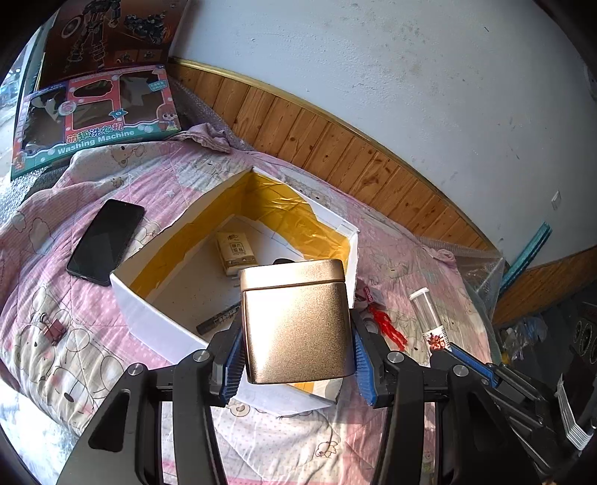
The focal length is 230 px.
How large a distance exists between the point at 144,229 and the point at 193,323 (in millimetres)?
189

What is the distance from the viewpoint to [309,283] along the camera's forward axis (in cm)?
9.4

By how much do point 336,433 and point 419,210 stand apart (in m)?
0.80

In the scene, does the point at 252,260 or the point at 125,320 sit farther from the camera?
the point at 252,260

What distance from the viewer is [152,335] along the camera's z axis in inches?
7.30

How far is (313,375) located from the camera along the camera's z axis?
0.274 feet

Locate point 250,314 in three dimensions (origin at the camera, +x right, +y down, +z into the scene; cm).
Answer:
(-2.0, 2.6, 9.2)

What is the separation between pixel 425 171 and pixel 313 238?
56.2cm

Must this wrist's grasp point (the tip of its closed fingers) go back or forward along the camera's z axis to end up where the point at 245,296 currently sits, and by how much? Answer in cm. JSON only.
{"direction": "back", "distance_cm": 3.6}

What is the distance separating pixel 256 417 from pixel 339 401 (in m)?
0.13

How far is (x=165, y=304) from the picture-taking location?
0.27 m

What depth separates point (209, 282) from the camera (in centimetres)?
32.7

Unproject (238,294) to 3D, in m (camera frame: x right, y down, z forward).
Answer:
(-0.091, 0.063, 0.339)

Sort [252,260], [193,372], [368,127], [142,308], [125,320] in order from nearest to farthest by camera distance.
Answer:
1. [193,372]
2. [142,308]
3. [125,320]
4. [252,260]
5. [368,127]

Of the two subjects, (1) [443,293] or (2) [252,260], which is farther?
(1) [443,293]

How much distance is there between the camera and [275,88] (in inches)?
22.37

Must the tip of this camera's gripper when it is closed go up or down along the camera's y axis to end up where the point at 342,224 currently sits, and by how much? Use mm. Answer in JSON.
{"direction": "up", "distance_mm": 86}

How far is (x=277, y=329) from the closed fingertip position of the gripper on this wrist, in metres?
0.04

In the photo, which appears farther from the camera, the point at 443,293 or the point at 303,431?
the point at 443,293

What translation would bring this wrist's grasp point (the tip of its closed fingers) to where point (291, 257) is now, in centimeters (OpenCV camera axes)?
(-1.4, -2.7, 32.0)

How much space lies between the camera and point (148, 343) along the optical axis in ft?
0.69

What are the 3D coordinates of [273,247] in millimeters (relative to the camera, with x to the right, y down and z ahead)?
(-49, -10, 445)

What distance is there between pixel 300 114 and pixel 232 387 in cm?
72.8

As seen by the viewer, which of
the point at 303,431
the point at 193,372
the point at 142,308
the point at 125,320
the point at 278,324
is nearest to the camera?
the point at 193,372

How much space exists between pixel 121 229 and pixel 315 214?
34.3cm

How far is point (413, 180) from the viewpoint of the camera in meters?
0.71

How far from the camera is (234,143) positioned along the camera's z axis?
2.206 feet
